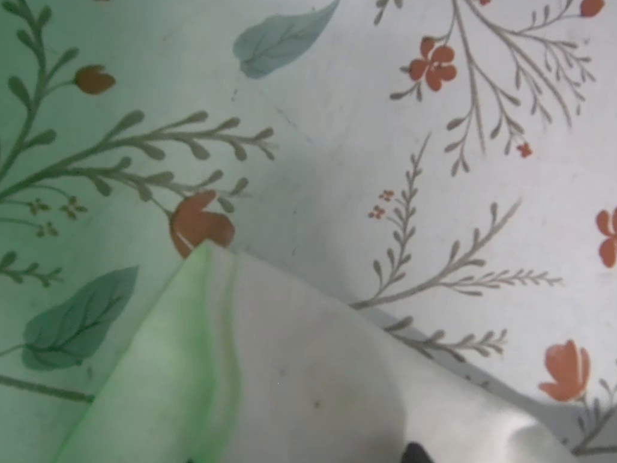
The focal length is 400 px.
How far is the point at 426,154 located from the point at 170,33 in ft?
0.237

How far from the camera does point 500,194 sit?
112 millimetres

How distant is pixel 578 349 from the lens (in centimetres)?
11.3

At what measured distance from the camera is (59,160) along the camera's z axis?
0.318 feet

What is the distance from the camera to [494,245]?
0.365ft

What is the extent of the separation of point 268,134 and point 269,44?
0.022m

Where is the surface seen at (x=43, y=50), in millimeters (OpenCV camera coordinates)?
(-64, -41, 98)

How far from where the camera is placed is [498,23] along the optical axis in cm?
11.5

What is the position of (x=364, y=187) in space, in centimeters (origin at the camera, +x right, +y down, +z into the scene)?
(1.5, -1.1, 10.7)

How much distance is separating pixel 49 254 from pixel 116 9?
58 millimetres

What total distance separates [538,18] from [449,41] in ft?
0.093

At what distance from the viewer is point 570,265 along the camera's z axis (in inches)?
4.50

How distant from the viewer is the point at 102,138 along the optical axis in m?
0.099

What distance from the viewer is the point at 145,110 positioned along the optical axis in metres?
0.100

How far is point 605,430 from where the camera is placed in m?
0.113

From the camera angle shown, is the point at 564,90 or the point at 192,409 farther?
the point at 564,90

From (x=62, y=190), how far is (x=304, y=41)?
2.74 inches

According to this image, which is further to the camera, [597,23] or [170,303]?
[597,23]

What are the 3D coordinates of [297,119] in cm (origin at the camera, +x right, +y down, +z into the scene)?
(-0.3, -2.7, 10.6)
